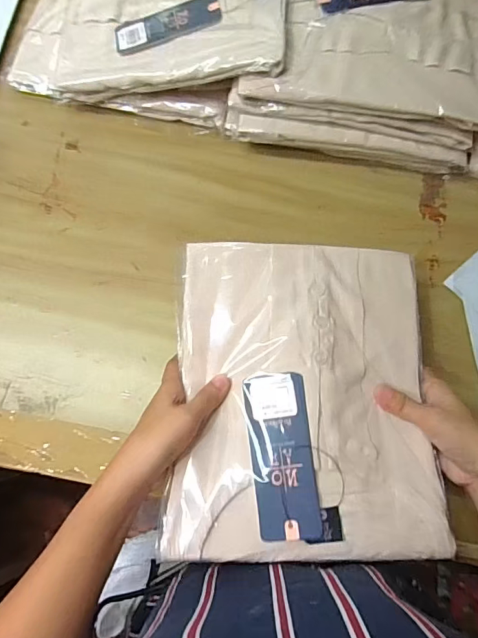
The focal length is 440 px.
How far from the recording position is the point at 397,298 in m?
0.388

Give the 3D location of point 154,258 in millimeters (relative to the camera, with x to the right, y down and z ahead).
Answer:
(-91, -65, 468)

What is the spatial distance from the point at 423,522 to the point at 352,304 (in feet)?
0.578

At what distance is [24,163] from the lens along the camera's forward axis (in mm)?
496

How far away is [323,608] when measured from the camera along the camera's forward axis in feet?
0.838

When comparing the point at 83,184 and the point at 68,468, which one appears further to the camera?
the point at 83,184

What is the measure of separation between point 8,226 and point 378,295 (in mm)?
388

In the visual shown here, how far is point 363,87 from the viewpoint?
0.439 m

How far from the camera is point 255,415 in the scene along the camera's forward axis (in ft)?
1.129

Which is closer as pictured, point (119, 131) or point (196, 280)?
point (196, 280)

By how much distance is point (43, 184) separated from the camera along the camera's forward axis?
1.608 ft

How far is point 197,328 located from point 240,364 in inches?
1.87

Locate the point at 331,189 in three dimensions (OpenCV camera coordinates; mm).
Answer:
(106, -149, 499)

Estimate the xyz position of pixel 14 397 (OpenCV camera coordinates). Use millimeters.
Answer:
(-216, 75, 420)

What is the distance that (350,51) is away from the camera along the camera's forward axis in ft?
1.464

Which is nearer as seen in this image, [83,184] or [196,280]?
[196,280]

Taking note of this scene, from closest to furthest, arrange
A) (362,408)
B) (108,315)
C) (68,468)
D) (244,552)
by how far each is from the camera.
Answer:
(244,552) → (362,408) → (68,468) → (108,315)

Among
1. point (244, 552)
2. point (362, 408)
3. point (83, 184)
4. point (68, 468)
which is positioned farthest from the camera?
point (83, 184)

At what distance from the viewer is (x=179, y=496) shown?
1.078 feet

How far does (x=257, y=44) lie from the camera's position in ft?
1.438

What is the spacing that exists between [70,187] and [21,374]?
0.214 metres

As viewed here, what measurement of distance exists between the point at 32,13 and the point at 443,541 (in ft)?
2.313

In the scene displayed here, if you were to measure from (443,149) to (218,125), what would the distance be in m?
0.249
